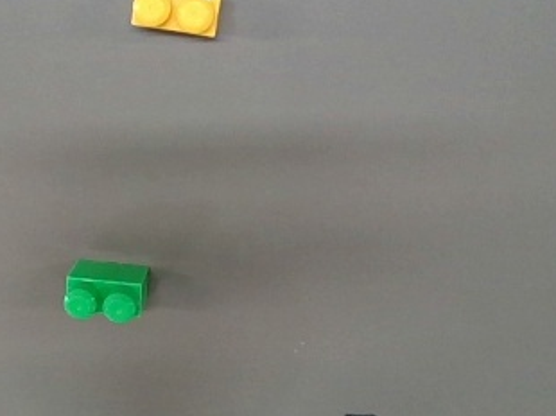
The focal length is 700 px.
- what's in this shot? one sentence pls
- A green toy brick with two studs and a partly cut-off yellow toy brick sit on a plain grey surface.
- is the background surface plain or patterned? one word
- Plain
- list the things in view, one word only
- Bricks
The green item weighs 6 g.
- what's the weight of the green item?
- 6 g
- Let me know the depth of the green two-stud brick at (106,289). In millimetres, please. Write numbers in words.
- five hundred sixty-three millimetres
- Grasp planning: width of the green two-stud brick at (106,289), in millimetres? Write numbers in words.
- sixty-seven millimetres
